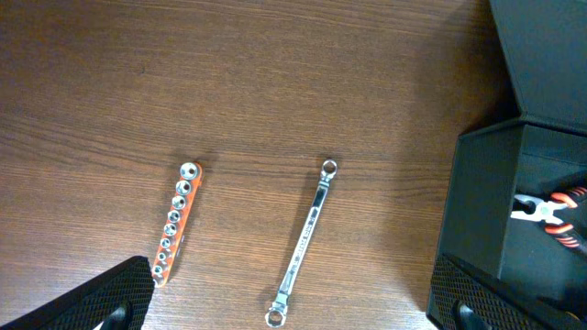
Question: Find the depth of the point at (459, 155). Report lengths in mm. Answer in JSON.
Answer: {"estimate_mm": 291}

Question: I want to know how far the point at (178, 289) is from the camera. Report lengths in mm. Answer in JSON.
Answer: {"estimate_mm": 285}

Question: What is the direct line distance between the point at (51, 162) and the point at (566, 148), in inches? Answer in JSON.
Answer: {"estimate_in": 18.8}

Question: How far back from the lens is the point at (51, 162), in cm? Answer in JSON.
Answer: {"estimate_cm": 29.1}

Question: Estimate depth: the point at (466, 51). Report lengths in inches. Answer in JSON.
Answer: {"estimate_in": 12.1}

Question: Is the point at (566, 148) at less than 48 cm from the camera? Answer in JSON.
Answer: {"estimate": true}

